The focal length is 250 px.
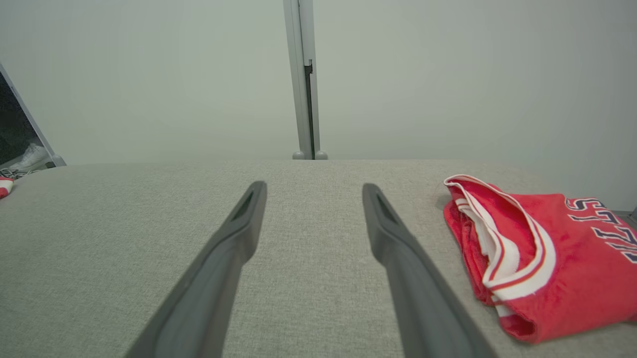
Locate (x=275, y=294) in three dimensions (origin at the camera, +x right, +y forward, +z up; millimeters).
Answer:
(-37, 216, -106)

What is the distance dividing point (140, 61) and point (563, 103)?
111.8 centimetres

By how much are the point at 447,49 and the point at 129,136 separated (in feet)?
3.203

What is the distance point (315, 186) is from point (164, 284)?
214 millimetres

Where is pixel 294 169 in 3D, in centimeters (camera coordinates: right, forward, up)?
(-3.9, 41.9, 1.2)

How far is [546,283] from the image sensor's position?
185 millimetres

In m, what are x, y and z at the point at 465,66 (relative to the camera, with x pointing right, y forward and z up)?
(0.352, 0.569, 0.262)

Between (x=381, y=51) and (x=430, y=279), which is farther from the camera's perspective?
(x=381, y=51)

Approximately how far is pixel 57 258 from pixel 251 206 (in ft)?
1.104

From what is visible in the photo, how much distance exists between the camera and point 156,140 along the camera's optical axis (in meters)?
0.792

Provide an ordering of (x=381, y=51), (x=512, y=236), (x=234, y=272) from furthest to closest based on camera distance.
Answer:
(x=381, y=51) > (x=512, y=236) > (x=234, y=272)

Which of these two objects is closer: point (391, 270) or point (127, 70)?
point (391, 270)

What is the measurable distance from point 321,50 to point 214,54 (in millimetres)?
282

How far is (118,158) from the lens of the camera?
2.803 feet

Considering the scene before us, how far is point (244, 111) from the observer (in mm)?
702

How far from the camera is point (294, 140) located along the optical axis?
2.407ft

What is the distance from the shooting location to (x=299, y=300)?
0.211m

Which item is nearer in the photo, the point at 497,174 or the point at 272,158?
the point at 497,174

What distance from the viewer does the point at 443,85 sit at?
1.962ft

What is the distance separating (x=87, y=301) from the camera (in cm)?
21.8

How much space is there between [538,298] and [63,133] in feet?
4.193

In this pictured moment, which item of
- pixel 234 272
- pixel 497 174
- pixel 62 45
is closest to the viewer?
pixel 234 272

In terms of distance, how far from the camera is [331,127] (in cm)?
69.8
